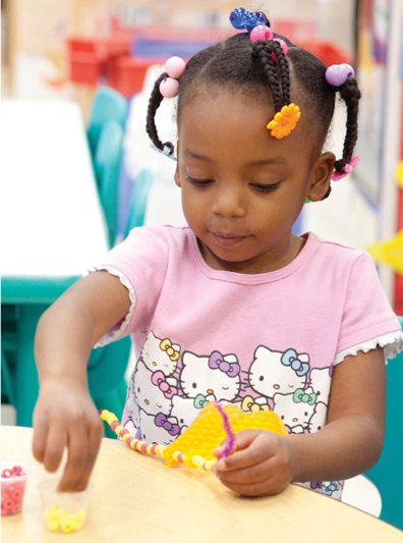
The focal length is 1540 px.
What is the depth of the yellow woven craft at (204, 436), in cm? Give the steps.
Edge pixels: (118, 438), (284, 425)
True size ~ 11.9 cm
Apparent size = sqrt((284 - 118)**2 + (438 - 425)**2) = 167 px
Distance from the camera = focal length * true size / apparent size = 1540 * 11.9 / 167 = 109.7 cm
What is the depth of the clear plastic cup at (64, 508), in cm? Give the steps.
Edge pixels: (55, 476), (55, 532)
True size ~ 3.5 cm
Apparent size = 532 - 476 = 56 px
Distance from the camera = focal length * true size / apparent size = 1540 * 3.5 / 56 = 96.2 cm
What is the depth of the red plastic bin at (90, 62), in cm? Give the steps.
Edge pixels: (88, 38), (88, 85)
True size ~ 16.1 cm
Apparent size = 85 - 38 = 47 px
Distance from the camera = focal length * true size / apparent size = 1540 * 16.1 / 47 = 527.5 cm
